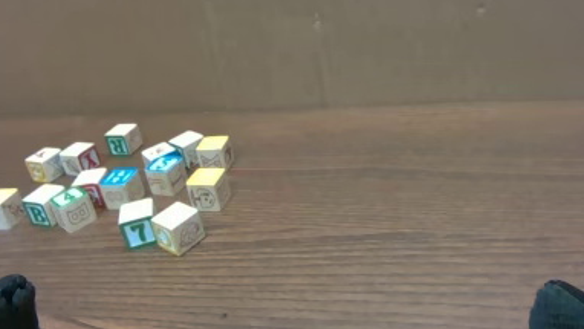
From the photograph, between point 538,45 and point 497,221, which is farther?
point 538,45

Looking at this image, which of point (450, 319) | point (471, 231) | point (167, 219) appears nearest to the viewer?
point (450, 319)

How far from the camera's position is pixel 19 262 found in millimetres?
459

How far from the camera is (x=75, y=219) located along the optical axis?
48.6 centimetres

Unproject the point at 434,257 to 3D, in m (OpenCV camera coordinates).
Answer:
(0.106, 0.069, 0.375)

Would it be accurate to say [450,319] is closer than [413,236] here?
Yes

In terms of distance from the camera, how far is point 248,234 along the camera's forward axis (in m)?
0.438

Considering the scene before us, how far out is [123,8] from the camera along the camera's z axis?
26.77 inches

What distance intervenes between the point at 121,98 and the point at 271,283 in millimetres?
496

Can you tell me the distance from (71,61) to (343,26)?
0.441 m

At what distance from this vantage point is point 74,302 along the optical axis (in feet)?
1.305

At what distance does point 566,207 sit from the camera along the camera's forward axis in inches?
15.70

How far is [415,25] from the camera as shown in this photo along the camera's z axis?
567mm

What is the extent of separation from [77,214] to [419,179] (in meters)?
0.330

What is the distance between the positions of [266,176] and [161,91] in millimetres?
295

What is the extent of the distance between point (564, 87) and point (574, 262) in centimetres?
28.3

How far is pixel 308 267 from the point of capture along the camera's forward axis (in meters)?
0.390

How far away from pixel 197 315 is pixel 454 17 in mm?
416

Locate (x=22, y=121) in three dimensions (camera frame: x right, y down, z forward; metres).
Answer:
(-0.443, -0.071, 0.810)

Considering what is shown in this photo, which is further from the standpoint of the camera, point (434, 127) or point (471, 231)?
point (434, 127)

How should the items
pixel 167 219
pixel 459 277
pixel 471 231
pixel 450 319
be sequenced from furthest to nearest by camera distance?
pixel 167 219, pixel 471 231, pixel 459 277, pixel 450 319

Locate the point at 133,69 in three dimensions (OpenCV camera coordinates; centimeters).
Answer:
(-23.5, -14.1, 72.8)

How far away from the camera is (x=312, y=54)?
24.60 inches
